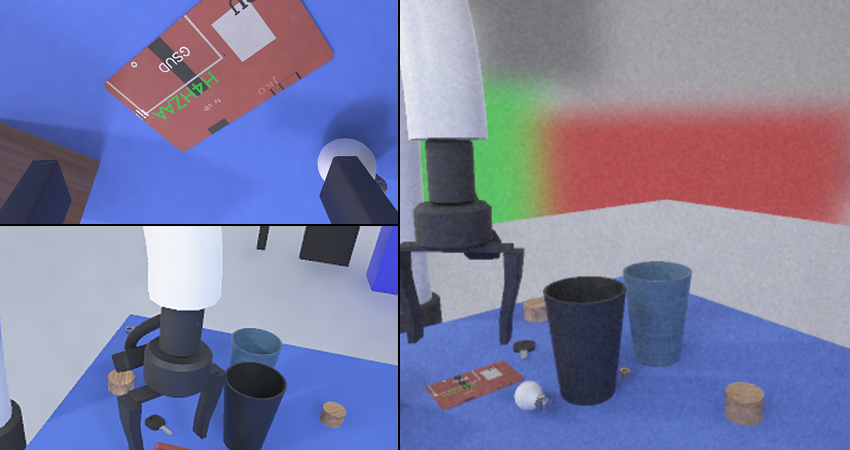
(1) Give me the depth of the cube located at x=38, y=148. I need it in cm. Digits only.
Solution: 15.2
(2) Work out how far the card located at x=219, y=66 is from the cube located at x=38, y=148. I need it in cm. Digits only.
Solution: 9.6
(3) depth of the card located at x=219, y=66
I need it in cm. Digits only.
Solution: 13.3
(4) Please estimate how far point x=131, y=8 lies from the bulb located at x=348, y=150. I need it in cm. Digits only.
Solution: 11.3
(5) Which is closer to where the photo was taken from, point x=119, y=1 or the bulb located at x=348, y=150?
Solution: point x=119, y=1
(6) Of point x=395, y=19 and point x=276, y=151, which sits deeper in the scene?
Solution: point x=276, y=151
(7) Figure out whether point x=215, y=130 or point x=26, y=18 is nearer the camera.
Solution: point x=26, y=18
(8) Please tell me the depth of point x=197, y=25 as seen from the camera. I need it in cm. Digits only.
Solution: 12.2
